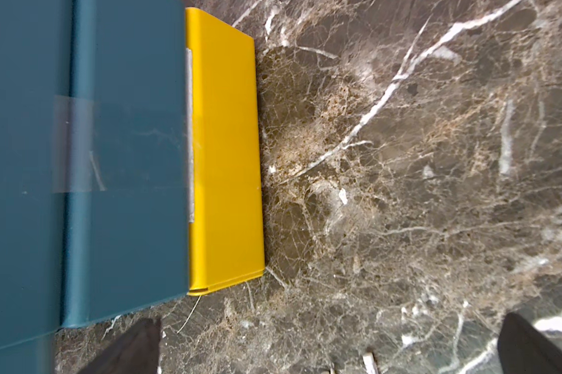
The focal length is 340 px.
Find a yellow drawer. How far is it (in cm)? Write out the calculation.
Pixel: (226, 148)
Opposite edges: (224, 22), (226, 287)
Size in pixels = √((226 − 224)² + (287 − 22)²) = 265 px
True size ≈ 20.1 cm
Distance = focal length × true size / size in pixels = 340 × 20.1 / 265 = 25.8 cm
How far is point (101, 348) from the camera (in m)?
0.44
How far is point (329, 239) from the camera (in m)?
0.27
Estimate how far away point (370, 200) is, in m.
0.25
